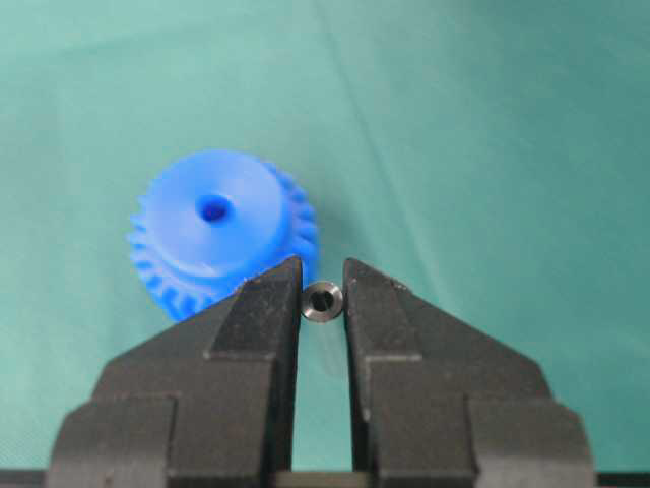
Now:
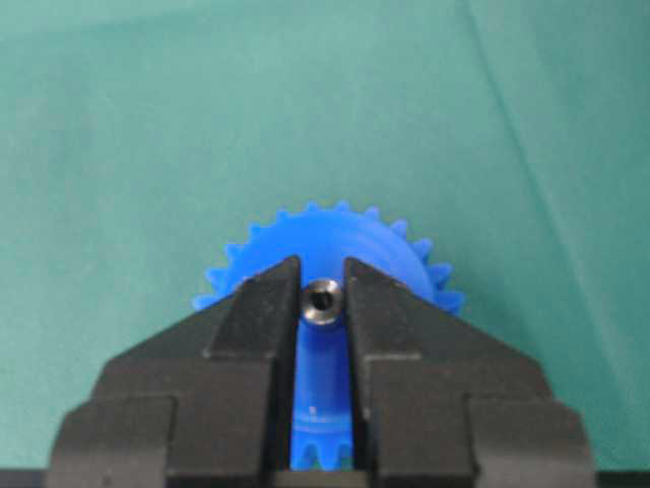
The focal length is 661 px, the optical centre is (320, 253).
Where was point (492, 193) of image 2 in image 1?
[345, 153]
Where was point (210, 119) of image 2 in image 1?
[147, 113]
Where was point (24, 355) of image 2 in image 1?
[14, 273]
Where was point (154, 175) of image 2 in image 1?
[107, 152]
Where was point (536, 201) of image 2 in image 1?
[375, 156]
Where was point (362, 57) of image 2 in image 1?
[257, 67]
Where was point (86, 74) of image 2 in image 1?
[56, 87]
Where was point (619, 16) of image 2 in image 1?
[438, 34]
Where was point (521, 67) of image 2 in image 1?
[369, 70]
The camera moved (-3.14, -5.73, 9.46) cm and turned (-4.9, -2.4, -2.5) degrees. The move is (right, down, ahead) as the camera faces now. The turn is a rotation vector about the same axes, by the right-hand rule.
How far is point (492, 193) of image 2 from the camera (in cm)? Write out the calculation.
Match in image 1: (345, 153)
Lens distortion: small
With the camera's turn undone = (345, 153) rotated by (4.9, 2.4, 2.5) degrees = (379, 96)
Disparity in x = 379 - 492 = -113 px
Pixels from centre = 379 - 320 = 59 px
Depth = (focal length * move right - pixels from centre * move ahead) / disparity = (661 * (-3.14) - 59 * 9.46) / (-113) = (-2075.54 - 558.14) / (-113) = -2633.68 / (-113) = 23.3 cm
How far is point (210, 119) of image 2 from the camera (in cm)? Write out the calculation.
Match in image 1: (147, 113)
Lens distortion: small
With the camera's turn undone = (147, 113) rotated by (4.9, 2.4, 2.5) degrees = (180, 47)
Disparity in y = 47 - 119 = -72 px
Pixels from centre = 47 - 253 = -206 px
Depth = (focal length * move down - pixels from centre * move ahead) / disparity = (661 * (-5.73) - (-206) * 9.46) / (-72) = (-3787.53 - (-1948.76)) / (-72) = -1838.77 / (-72) = 25.5 cm
